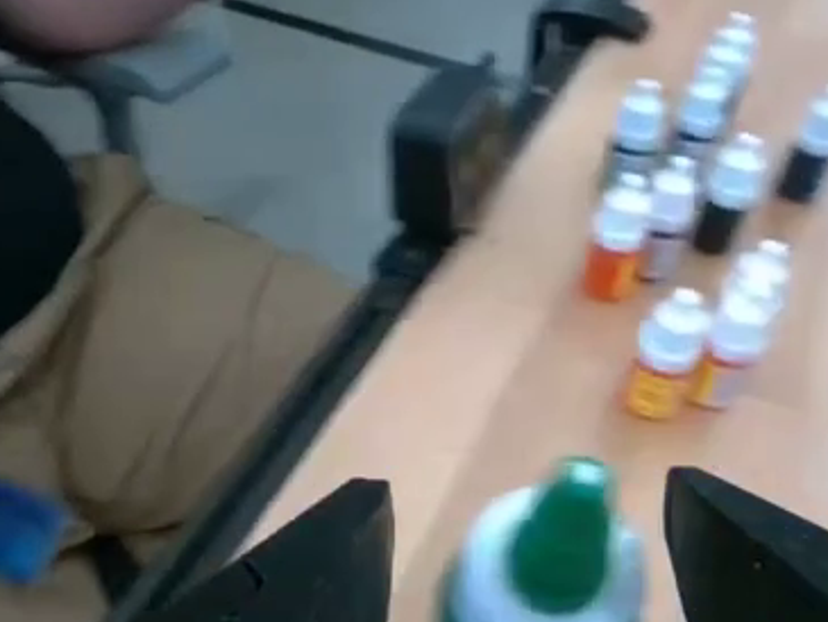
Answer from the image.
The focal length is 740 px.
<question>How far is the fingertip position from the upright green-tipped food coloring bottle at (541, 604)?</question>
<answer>~1.6 cm</answer>
